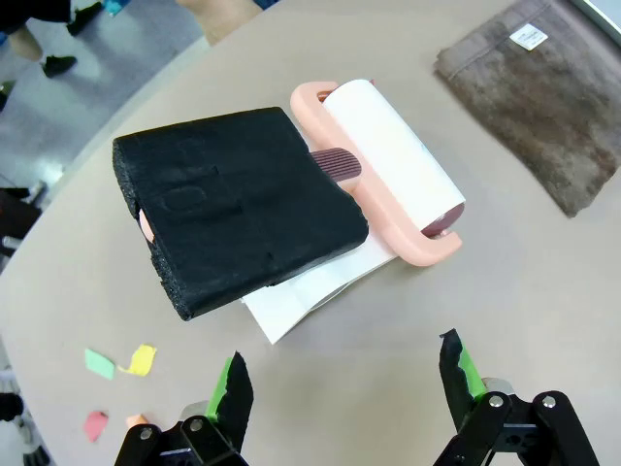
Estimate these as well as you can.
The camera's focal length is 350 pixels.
the black foam block at [238, 208] depth estimate (mm)	132
greater camera distance (the pink lint roller at [388, 156], the point at [262, 35])	point at [262, 35]
range the point at [262, 35] to the point at [318, 203] (mm)	230
depth of the point at [528, 316] (mm)	211
the point at [593, 123] z-depth (mm)	210
